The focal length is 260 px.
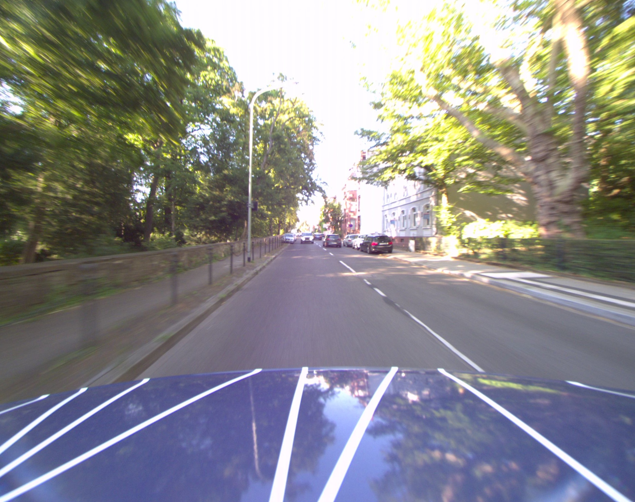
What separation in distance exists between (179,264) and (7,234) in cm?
1097

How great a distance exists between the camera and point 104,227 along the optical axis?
1845 cm

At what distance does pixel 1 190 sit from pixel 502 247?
20983 millimetres

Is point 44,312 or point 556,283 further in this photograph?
point 556,283

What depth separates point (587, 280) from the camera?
8.02 meters

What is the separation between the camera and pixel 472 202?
21.2m

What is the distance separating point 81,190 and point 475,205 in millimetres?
27134

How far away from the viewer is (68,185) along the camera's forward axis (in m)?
15.4

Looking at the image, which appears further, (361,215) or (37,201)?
(361,215)

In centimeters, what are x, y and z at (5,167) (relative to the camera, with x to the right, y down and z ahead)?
(-1175, -313, 923)

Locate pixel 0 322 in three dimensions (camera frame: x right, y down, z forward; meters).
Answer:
(-4.71, 1.05, 3.77)

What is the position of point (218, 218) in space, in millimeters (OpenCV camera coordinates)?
(-5959, -1928, 15491)

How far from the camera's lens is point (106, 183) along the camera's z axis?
54.5 ft

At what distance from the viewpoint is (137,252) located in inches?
1220

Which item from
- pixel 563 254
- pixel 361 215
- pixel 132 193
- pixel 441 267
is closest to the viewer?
pixel 563 254

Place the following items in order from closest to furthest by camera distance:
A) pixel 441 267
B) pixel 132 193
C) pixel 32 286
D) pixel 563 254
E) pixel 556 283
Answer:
pixel 32 286 → pixel 556 283 → pixel 563 254 → pixel 441 267 → pixel 132 193

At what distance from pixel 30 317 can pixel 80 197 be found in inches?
634

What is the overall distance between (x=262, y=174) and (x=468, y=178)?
15655 millimetres

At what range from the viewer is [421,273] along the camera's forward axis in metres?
11.3

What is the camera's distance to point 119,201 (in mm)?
17188

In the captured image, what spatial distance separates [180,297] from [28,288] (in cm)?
256

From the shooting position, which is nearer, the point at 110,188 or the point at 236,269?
the point at 236,269

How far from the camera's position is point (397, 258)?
16.6 meters
